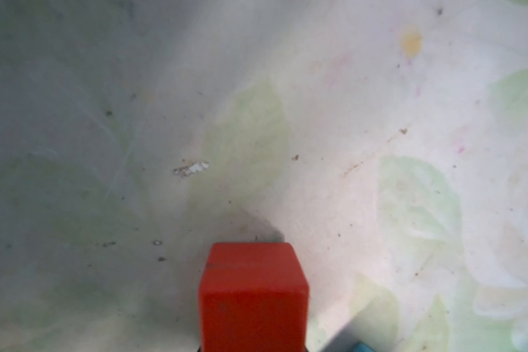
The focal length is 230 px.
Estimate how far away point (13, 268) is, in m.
0.079
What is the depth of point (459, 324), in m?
0.109
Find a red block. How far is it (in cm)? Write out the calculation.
Position in the image: (269, 341)
Opposite edges: (200, 324), (306, 324)
Size in the image = 306 − 200 = 106 px
True size ≈ 2.9 cm
Depth = focal length × true size / size in the image = 230 × 2.9 / 106 = 6.3 cm
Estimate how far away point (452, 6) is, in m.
0.072
